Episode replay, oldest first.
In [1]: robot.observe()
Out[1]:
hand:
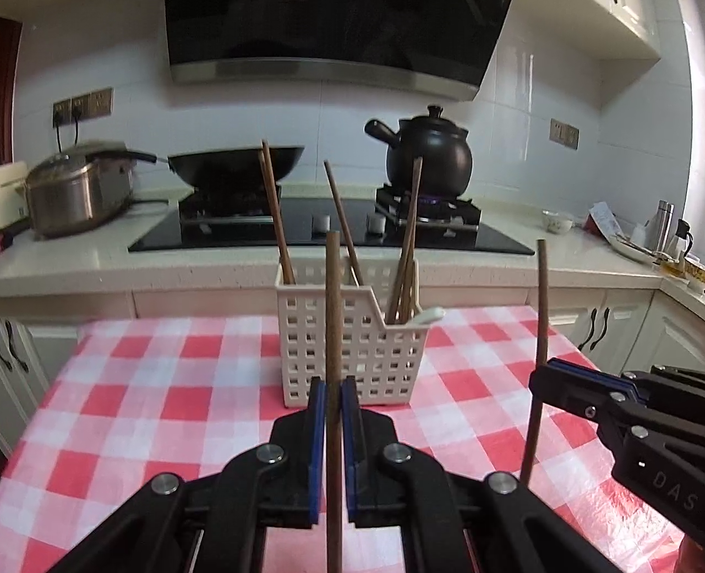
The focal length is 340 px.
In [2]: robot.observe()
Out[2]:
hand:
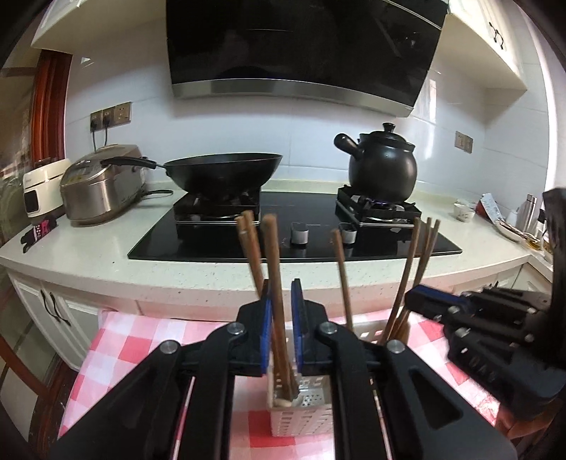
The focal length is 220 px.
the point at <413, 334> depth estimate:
33.2 cm.
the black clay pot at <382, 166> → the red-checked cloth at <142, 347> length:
65.7 cm.
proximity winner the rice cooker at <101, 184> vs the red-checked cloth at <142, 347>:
The red-checked cloth.
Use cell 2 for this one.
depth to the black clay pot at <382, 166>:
50.3 cm.
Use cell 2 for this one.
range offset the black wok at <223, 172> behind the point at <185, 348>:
35.2 cm.
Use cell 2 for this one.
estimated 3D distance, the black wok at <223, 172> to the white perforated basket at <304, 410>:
41.7 cm.
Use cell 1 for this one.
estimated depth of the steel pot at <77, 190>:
55.4 cm.
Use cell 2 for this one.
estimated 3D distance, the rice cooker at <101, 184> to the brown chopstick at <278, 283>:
62.0 cm.
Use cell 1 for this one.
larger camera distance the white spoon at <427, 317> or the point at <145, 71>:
The point at <145, 71>.
